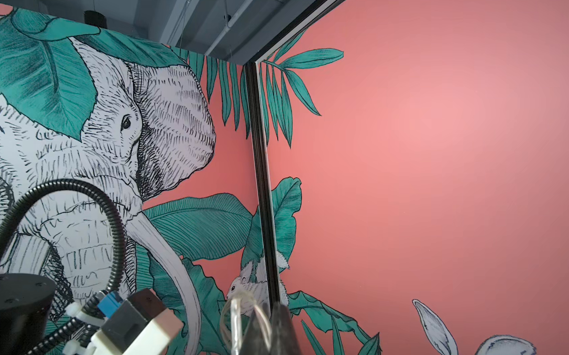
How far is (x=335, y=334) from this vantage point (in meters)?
0.64

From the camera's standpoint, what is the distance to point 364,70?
54.6cm

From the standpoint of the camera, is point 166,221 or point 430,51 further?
point 166,221

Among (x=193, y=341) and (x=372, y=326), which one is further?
(x=193, y=341)

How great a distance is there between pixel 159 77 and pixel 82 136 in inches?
9.41

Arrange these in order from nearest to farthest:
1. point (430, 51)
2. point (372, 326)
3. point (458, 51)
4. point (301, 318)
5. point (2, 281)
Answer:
1. point (2, 281)
2. point (458, 51)
3. point (430, 51)
4. point (372, 326)
5. point (301, 318)

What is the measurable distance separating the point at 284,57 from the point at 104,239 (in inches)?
27.00

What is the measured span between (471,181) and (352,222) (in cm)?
24.6

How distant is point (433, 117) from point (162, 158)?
632 mm

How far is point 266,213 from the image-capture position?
2.647 ft

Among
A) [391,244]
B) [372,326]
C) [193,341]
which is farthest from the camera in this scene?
[193,341]

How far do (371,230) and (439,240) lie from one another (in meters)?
0.13

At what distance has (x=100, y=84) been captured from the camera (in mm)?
511

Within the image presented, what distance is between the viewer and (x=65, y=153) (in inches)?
18.09

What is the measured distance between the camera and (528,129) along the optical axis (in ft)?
1.21

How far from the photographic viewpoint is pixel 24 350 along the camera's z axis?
14.3 centimetres

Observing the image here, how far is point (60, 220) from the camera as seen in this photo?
1.473ft

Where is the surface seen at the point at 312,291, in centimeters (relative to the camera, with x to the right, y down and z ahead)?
(8.4, 33.3, 69.8)

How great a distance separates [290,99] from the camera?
0.72 meters

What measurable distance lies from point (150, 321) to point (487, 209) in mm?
505

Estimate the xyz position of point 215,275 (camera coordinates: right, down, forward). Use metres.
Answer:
(-0.218, 0.287, 0.681)

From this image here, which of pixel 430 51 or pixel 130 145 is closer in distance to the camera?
pixel 430 51

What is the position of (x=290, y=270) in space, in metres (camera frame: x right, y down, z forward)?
(0.016, 0.298, 0.765)
